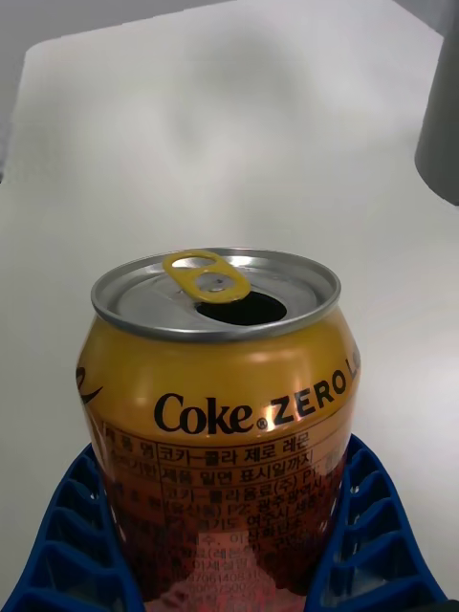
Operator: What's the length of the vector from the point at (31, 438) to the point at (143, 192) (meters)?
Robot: 0.266 meters.
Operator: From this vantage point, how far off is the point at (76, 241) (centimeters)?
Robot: 37.0 centimeters.
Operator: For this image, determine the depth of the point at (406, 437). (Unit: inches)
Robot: 9.3 inches.
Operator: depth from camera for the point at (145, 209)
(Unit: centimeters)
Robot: 38.8 centimeters.
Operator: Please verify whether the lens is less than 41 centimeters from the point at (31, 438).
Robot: Yes.
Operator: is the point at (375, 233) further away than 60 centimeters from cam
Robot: No.
